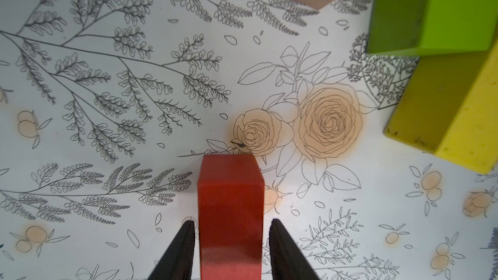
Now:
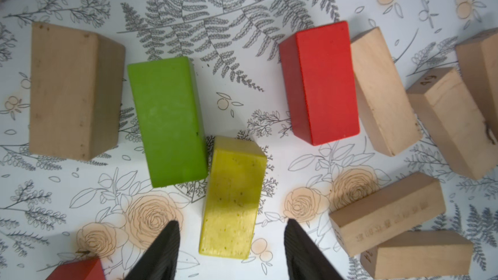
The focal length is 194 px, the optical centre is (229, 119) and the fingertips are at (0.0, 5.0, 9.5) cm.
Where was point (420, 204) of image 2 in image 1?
out of view
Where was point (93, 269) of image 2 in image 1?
[250, 167]
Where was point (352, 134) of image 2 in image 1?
out of view
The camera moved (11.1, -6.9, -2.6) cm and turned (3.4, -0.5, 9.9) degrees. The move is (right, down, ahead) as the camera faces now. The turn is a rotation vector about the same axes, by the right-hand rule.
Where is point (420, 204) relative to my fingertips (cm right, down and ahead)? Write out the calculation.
Same point in image 1: out of view, so can't triangulate
Estimated depth ≈ 13.3 cm
Right of the camera ≈ 13.2 cm
Down from the camera ≈ 5.5 cm
Offset = (right, down, depth) - fingertips = (13.2, 5.5, 13.3) - (0.0, 5.0, 9.5) = (13.2, 0.5, 3.8) cm
If I closed now, would that point be between the fingertips? no
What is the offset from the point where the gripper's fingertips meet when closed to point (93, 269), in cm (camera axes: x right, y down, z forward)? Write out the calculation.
Same point in image 1: (250, 167)
Lens distortion: small
With the camera's turn undone = (250, 167) rotated by (-3.4, 0.5, -9.9) degrees = (261, 175)
Shift in x = 261 - 93 = 168 px
Pixels from centre = 261 - 229 = 32 px
Depth = (focal length × move right - pixels from centre × move ahead) / shift = (194 × 11.1 - 32 × (-2.6)) / 168 = (2153.4 - (-83.2)) / 168 = 2236.6 / 168 = 13.3 cm
Right of the camera ≈ -9.3 cm
Down from the camera ≈ 9.7 cm
Offset = (right, down, depth) - fingertips = (-9.3, 9.7, 13.3) - (0.0, 5.0, 9.5) = (-9.3, 4.7, 3.8) cm
If I closed now, would that point be between the fingertips? no
